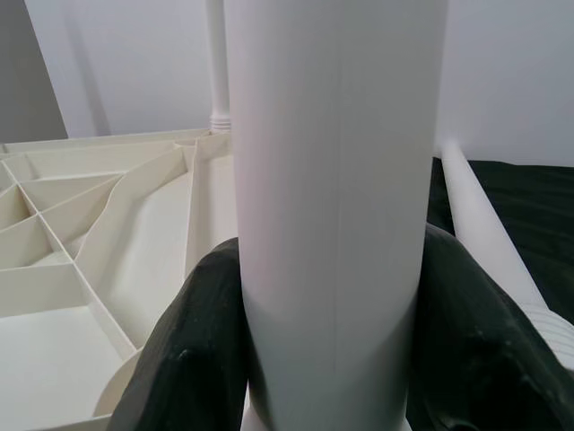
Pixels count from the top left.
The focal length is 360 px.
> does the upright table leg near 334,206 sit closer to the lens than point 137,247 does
Yes.
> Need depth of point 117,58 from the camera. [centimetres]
48.9
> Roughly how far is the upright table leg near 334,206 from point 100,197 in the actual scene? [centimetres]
28.7
